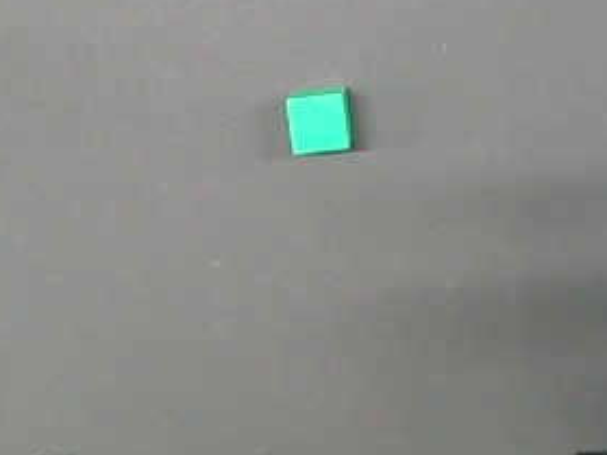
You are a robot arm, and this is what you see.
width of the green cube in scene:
3.7 centimeters
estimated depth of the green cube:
52.8 centimeters
